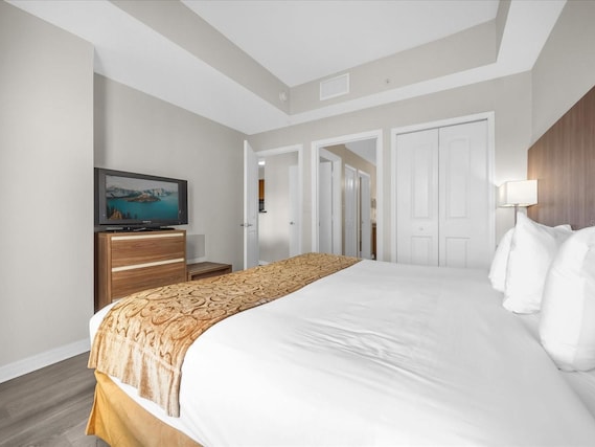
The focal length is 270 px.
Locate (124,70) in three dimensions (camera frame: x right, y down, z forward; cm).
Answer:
(-170, -150, 260)

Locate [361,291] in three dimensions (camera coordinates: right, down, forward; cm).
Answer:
(33, 35, 140)

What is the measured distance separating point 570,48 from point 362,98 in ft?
6.08

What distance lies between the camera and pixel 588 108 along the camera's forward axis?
135 centimetres

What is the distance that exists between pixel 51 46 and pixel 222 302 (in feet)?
7.91

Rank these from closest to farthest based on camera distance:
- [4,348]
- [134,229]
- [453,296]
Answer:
[453,296]
[4,348]
[134,229]

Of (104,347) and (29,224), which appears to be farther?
(29,224)

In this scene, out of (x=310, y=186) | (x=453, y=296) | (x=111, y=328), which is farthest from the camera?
(x=310, y=186)

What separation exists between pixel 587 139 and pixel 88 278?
3460 millimetres

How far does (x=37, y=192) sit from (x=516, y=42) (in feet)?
13.1

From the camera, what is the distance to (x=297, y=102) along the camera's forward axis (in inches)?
146

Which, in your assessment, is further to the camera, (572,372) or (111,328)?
(111,328)

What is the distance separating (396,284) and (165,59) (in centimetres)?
274

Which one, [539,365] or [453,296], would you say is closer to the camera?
[539,365]

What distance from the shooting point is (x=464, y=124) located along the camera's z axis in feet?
9.95

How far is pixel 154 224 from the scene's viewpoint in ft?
9.49

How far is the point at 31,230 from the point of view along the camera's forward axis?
1913 millimetres

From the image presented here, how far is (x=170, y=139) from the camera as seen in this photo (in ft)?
10.9

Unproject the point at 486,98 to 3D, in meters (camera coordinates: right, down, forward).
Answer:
(2.05, -1.35, 2.90)

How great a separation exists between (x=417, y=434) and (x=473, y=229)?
3045 mm

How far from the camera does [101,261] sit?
2363 millimetres

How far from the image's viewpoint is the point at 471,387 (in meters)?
0.60

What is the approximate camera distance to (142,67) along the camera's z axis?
2550 millimetres
